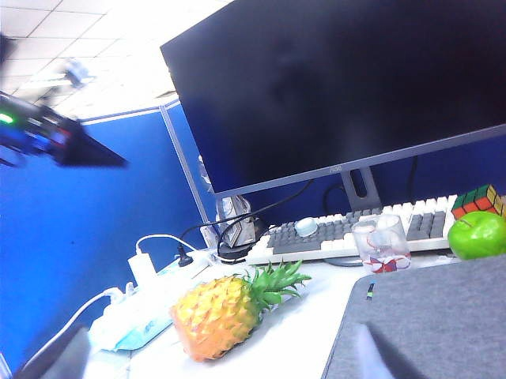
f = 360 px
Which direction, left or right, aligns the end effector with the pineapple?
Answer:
left
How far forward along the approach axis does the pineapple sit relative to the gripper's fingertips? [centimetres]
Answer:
27.4 cm
